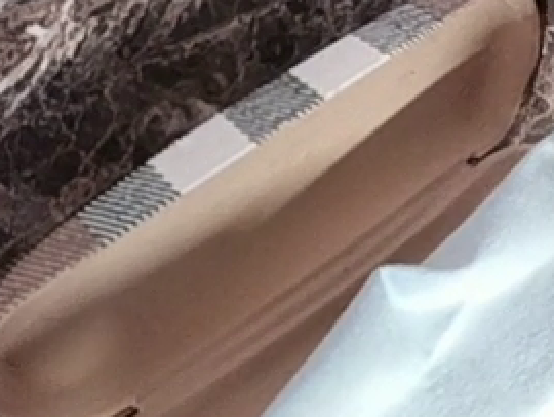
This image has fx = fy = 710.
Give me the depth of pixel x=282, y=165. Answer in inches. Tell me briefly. Approximately 5.3 in.
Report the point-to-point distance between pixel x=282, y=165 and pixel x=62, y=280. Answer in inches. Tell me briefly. Estimated: 1.8 in.
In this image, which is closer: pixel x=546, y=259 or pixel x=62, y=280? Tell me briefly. That would be pixel x=62, y=280.
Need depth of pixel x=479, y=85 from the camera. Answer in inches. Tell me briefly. About 7.0 in.
